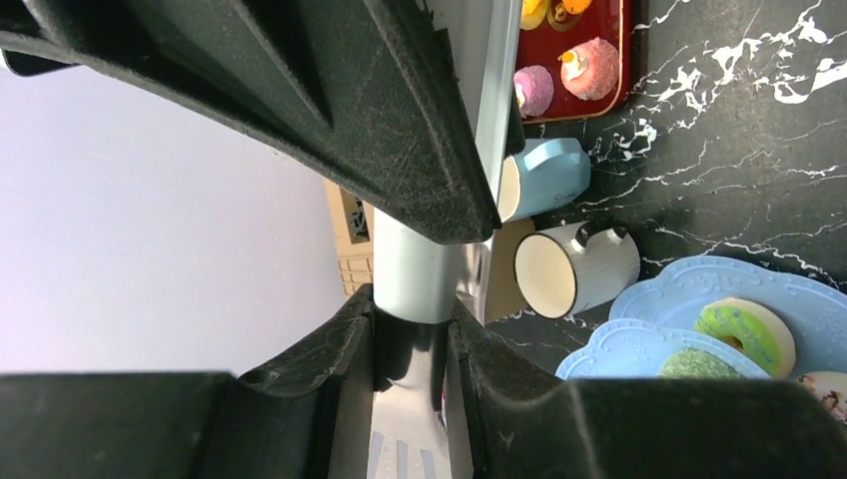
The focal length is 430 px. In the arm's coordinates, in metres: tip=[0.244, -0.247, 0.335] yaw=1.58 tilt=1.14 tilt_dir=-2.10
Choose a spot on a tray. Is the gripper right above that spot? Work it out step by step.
Tray: pixel (698, 279)
Where the gripper would land: (831, 183)
Error right in the image ≈ -0.059 m
Error up in the image ≈ -0.098 m
Image right, in the arm's axes = (cos(yaw), sin(yaw)) = (cos(1.58), sin(1.58)) = (-0.009, 1.000)
Image up, in the arm's axes = (-sin(yaw), cos(yaw)) = (-1.000, -0.009)
Move = error right · image right + error up · image up = -0.059 · (-0.009, 1.000) + (-0.098) · (-1.000, -0.009) = (0.099, -0.058) m
Target = tip + move = (0.244, -0.247) + (0.099, -0.058) = (0.343, -0.305) m
Distance to move = √(0.099² + (-0.058)²) = 0.115 m
Lined up (within 0.02 m)? 0.115 ≥ 0.02, so no
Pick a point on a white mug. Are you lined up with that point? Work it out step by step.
White mug: pixel (577, 259)
Where the gripper would land: (831, 183)
Error right in the image ≈ -0.127 m
Error up in the image ≈ -0.091 m
Image right, in the arm's axes = (cos(yaw), sin(yaw)) = (cos(1.58), sin(1.58)) = (-0.009, 1.000)
Image up, in the arm's axes = (-sin(yaw), cos(yaw)) = (-1.000, -0.009)
Move = error right · image right + error up · image up = -0.127 · (-0.009, 1.000) + (-0.091) · (-1.000, -0.009) = (0.092, -0.126) m
Target = tip + move = (0.244, -0.247) + (0.092, -0.126) = (0.336, -0.373) m
Distance to move = √(0.092² + (-0.126)²) = 0.156 m
Lined up (within 0.02 m)? 0.156 ≥ 0.02, so no
